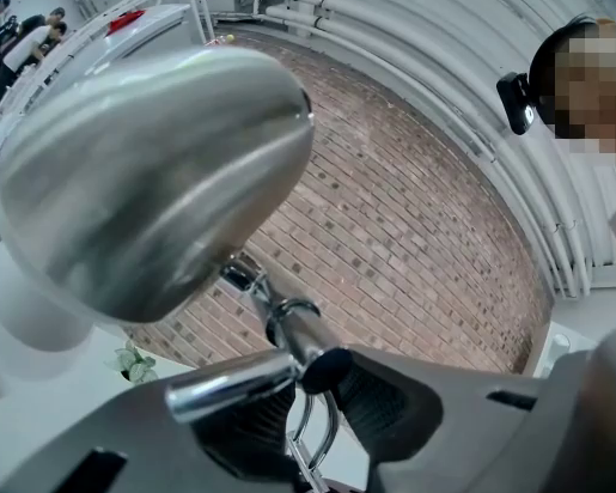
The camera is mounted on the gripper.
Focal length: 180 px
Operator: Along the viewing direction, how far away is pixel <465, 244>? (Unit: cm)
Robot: approx. 87.7 cm
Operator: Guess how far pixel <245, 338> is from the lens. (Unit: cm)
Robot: approx. 67.9 cm
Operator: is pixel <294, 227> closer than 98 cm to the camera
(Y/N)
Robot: Y
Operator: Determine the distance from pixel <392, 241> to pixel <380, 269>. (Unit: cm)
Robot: approx. 15.6 cm
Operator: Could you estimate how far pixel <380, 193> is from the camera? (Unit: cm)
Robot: approx. 85.7 cm
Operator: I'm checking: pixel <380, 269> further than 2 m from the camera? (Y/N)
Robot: N
